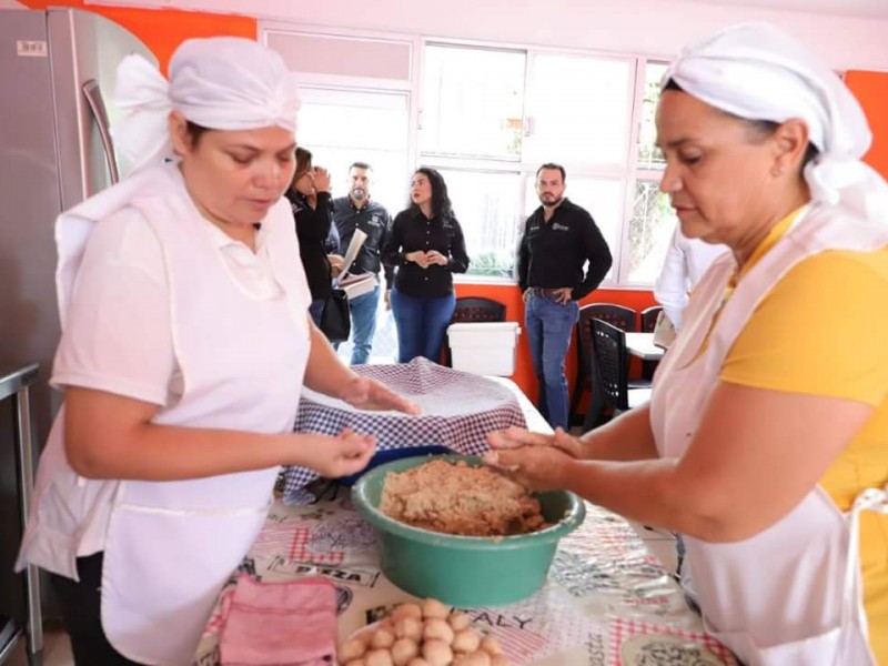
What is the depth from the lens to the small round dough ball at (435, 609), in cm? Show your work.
Edge pixels: (421, 608), (450, 610)
Physical size across the view ≈ 3.8 cm
Size in the image = sqrt((450 - 421)^2 + (610 - 608)^2) = 29 px
Focal length ≈ 660 px
Distance from the camera = focal length * physical size / size in the image = 660 * 3.8 / 29 = 86.5 cm
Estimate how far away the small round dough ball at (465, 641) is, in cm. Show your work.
Edge pixels: (452, 643), (480, 643)
Physical size across the view ≈ 3.5 cm
Size in the image = 480 - 452 = 28 px
Distance from the camera = focal length * physical size / size in the image = 660 * 3.5 / 28 = 82.5 cm
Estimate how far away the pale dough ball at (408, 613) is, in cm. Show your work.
Edge pixels: (391, 614), (421, 610)
Physical size across the view ≈ 4.0 cm
Size in the image = sqrt((421 - 391)^2 + (614 - 610)^2) = 30 px
Distance from the camera = focal length * physical size / size in the image = 660 * 4.0 / 30 = 88.0 cm
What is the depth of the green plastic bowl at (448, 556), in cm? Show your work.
Edge pixels: (351, 491), (550, 567)
Physical size across the view ≈ 30.5 cm
Size in the image = sqrt((550 - 351)^2 + (567 - 491)^2) = 213 px
Distance from the camera = focal length * physical size / size in the image = 660 * 30.5 / 213 = 94.5 cm
